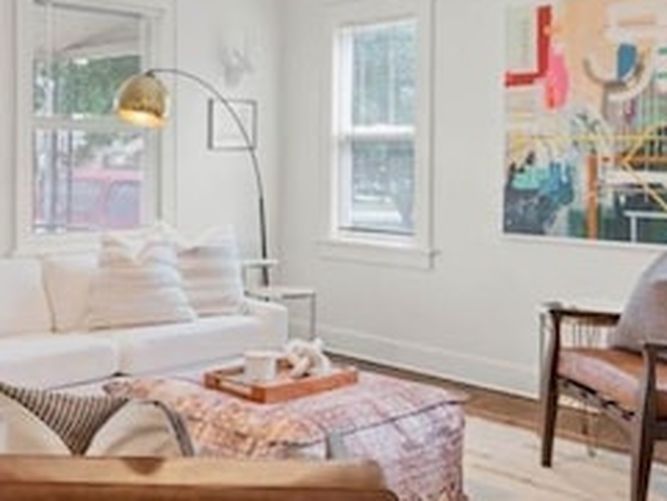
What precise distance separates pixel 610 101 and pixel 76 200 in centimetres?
280

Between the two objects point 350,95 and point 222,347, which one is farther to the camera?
point 350,95

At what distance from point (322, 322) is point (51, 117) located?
2196 mm

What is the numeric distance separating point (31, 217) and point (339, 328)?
2.09m

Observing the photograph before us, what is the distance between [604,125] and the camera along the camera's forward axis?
180 inches

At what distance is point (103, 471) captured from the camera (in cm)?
129

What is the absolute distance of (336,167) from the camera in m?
5.78

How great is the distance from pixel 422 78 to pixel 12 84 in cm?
230

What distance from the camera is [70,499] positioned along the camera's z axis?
1.23 m

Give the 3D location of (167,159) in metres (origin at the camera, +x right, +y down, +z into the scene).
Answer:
(-0.99, -0.54, 5.29)

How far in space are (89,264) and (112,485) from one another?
3299 millimetres

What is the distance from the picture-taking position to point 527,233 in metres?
4.91

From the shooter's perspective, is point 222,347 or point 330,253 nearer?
point 222,347

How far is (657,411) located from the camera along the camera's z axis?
324 centimetres

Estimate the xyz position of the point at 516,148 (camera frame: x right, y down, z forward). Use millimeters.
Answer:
(923, -549, 4896)

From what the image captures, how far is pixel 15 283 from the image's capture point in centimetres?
414

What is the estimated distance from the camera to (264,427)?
284 cm

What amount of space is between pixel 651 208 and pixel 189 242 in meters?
2.35

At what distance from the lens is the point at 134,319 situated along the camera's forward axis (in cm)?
426

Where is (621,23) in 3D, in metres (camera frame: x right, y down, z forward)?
(1.35, -1.10, 4.51)
